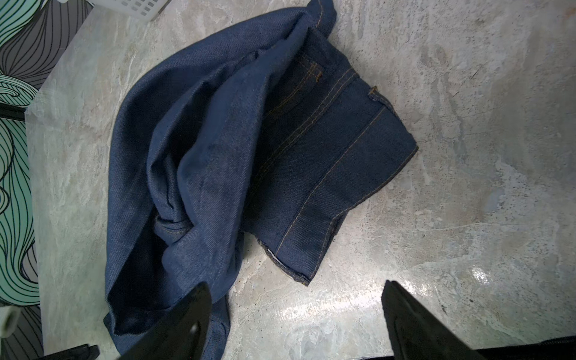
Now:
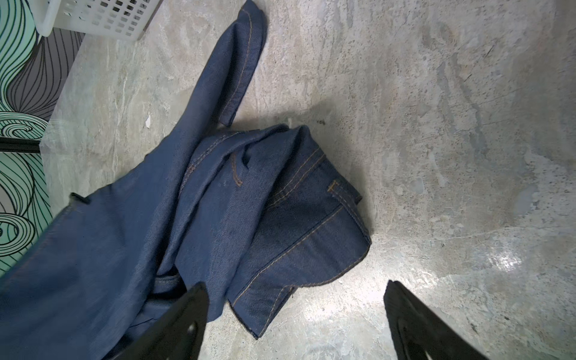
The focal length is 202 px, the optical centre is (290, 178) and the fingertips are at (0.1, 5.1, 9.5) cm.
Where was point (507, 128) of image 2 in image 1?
[483, 139]
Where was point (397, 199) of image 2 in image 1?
[388, 193]
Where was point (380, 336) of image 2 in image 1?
[361, 316]
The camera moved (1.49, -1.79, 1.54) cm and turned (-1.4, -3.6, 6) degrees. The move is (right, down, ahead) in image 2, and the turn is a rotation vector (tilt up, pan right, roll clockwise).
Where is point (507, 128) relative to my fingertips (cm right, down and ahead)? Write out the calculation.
Same point in image 1: (483, 139)
Lens distortion: small
Without the rotation = (483, 139) rotated by (1.4, 3.6, -6) degrees = (504, 109)
Disparity in y = 109 - 128 = -19 px
Pixels from centre = 109 - 178 = -69 px
Depth = (focal length * move down - pixels from centre * move ahead) / disparity = (202 * (-1.79) - (-69) * 1.54) / (-19) = (-361.58 - (-106.26)) / (-19) = -255.32 / (-19) = 13.4 cm
Right of the camera = (x - centre x) * depth / focal length = (507 - 290) * 13.4 / 202 = 14.4 cm
Down from the camera = (y - centre y) * depth / focal length = (128 - 178) * 13.4 / 202 = -3.3 cm
Offset = (right, down, depth) - fingertips = (14.4, -3.3, 13.4) - (0.1, 5.1, 9.5) = (14.3, -8.4, 3.9) cm
If I closed now, would that point be between the fingertips? no
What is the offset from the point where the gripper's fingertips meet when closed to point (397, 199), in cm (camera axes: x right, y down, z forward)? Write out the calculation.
Same point in image 1: (388, 193)
Lens distortion: small
Without the rotation = (388, 193) rotated by (1.4, 3.6, -6) degrees = (405, 177)
Disparity in y = 177 - 199 = -22 px
Pixels from centre = 177 - 178 = -1 px
Depth = (focal length * move down - pixels from centre * move ahead) / disparity = (202 * (-1.79) - (-1) * 1.54) / (-22) = (-361.58 - (-1.54)) / (-22) = -360.04 / (-22) = 16.4 cm
Right of the camera = (x - centre x) * depth / focal length = (397 - 290) * 16.4 / 202 = 8.7 cm
Down from the camera = (y - centre y) * depth / focal length = (199 - 178) * 16.4 / 202 = 1.7 cm
Offset = (right, down, depth) - fingertips = (8.7, 1.7, 16.4) - (0.1, 5.1, 9.5) = (8.6, -3.4, 6.9) cm
If I closed now, would that point be between the fingertips? no
